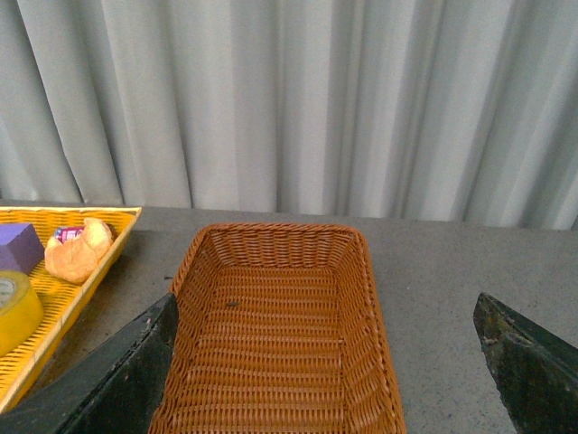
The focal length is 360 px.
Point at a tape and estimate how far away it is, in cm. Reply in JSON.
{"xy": [21, 306], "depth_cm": 41.9}
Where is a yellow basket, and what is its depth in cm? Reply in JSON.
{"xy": [47, 338], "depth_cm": 37.5}
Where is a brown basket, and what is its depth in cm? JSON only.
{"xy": [282, 350], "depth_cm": 41.1}
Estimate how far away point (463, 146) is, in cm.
62.2
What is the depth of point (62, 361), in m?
0.41
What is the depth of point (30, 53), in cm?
58.1
